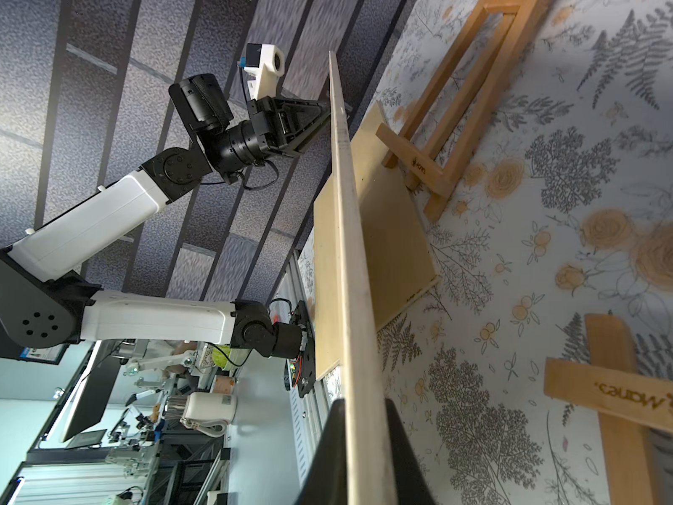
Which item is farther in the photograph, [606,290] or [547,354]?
[547,354]

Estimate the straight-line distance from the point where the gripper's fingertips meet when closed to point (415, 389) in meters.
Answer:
0.235

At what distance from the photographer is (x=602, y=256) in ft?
0.595

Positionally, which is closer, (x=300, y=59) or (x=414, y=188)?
(x=414, y=188)

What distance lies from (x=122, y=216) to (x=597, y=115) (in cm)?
54.9

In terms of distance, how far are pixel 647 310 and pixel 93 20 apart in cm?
83.8

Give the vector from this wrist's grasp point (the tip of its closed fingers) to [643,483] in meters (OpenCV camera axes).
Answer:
(0.142, 0.056, 0.030)

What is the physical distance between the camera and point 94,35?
0.553 meters

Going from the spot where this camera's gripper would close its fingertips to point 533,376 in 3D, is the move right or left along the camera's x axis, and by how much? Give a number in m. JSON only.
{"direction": "right", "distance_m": 0.140}

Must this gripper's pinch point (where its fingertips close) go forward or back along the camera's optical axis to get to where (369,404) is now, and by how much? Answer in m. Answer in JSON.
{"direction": "back", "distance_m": 0.017}

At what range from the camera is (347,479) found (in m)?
0.063

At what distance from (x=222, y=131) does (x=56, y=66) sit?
369mm

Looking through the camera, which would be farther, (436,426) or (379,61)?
(379,61)

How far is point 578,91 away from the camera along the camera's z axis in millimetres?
229

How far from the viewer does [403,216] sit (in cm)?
39.6

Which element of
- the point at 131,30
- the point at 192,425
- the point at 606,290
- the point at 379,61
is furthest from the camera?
the point at 192,425

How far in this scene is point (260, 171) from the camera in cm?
72.4

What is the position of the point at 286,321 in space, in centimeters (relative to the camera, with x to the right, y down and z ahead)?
(-11.9, 16.0, 71.7)

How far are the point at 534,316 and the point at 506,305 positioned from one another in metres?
0.025

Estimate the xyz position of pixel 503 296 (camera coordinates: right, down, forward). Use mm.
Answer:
(150, 37, 240)

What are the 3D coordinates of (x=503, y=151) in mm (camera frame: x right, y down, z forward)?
(177, -100, 284)

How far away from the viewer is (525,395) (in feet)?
0.663

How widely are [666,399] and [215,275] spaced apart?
856mm

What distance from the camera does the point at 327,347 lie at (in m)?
0.482

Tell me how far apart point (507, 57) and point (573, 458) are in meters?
0.338

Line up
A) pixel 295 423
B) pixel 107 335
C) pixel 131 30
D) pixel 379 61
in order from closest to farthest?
pixel 107 335, pixel 295 423, pixel 131 30, pixel 379 61

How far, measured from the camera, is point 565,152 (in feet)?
0.737
